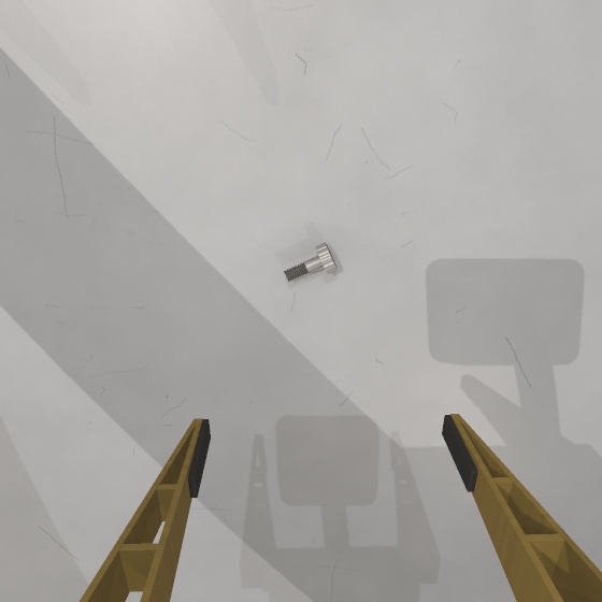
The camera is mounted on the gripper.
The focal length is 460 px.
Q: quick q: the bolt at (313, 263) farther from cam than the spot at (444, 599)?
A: nope
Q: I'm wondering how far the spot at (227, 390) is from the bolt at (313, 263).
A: 90 mm
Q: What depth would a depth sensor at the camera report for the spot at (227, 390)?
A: 255 mm
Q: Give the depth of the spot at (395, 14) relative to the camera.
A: 186 mm
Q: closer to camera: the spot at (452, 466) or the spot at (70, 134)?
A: the spot at (70, 134)
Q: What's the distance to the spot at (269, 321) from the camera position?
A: 239 mm
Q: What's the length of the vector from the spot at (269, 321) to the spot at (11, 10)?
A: 170 mm
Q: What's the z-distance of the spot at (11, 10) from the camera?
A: 183 mm
